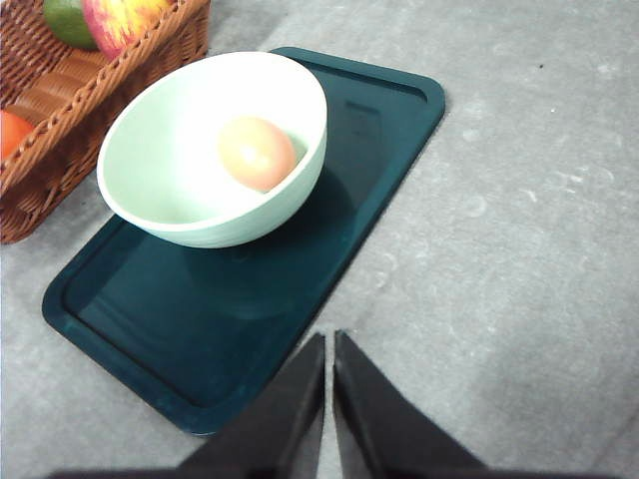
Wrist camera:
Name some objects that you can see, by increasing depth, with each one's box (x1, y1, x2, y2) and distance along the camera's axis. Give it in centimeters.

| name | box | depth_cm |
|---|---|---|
| dark green tray | [43, 48, 444, 434] | 25.3 |
| orange egg | [218, 117, 296, 192] | 25.6 |
| light green bowl | [97, 52, 326, 247] | 27.9 |
| brown wicker basket | [0, 0, 211, 242] | 31.8 |
| orange fruit | [0, 110, 34, 159] | 32.5 |
| red yellow apple | [82, 0, 173, 60] | 33.4 |

